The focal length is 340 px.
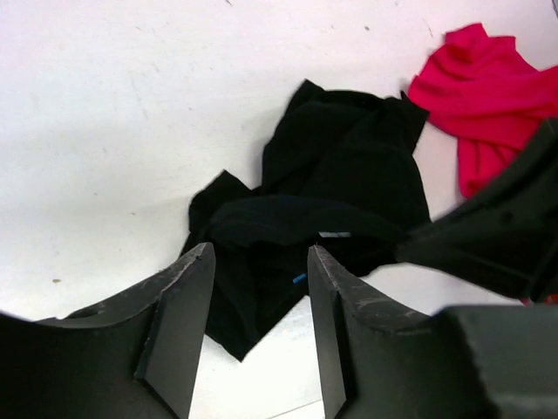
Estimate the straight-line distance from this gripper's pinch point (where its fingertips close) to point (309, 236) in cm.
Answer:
12.0

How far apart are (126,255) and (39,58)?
251mm

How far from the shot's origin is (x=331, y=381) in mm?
90

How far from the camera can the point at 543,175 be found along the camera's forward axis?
177 millimetres

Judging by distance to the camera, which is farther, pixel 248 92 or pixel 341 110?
pixel 248 92

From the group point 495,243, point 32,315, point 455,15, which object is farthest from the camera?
point 455,15

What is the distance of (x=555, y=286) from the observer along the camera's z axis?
0.639ft

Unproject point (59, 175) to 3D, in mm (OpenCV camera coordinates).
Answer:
(-240, -42, 382)

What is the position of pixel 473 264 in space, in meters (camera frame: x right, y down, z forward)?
(0.133, 0.034, 0.224)

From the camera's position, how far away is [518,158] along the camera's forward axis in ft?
0.65

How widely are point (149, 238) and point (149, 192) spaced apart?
0.179ft

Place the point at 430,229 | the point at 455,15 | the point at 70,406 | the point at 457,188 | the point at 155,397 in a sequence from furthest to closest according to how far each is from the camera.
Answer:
the point at 455,15
the point at 457,188
the point at 430,229
the point at 155,397
the point at 70,406

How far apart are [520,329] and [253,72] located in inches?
18.51

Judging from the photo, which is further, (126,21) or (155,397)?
(126,21)

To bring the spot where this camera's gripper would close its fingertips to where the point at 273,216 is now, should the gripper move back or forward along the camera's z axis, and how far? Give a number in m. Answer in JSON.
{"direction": "forward", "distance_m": 0.127}

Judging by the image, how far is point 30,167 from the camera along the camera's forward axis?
0.38 metres

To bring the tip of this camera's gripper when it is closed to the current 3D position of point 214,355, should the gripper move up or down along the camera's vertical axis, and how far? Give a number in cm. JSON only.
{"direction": "down", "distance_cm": 14.8}

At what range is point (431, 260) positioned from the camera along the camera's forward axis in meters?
0.24

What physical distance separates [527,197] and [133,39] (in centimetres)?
44.5

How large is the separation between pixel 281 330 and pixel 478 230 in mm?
272

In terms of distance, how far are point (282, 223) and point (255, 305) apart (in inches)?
5.39

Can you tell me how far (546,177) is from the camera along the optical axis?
0.17m

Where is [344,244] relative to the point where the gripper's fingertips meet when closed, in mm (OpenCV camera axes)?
(62, 8, 120)

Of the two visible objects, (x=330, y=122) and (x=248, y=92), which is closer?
(x=330, y=122)

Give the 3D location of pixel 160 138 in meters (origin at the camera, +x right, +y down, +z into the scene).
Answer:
(-0.136, -0.090, 0.415)

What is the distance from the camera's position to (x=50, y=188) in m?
0.38

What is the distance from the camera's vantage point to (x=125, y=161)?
401mm
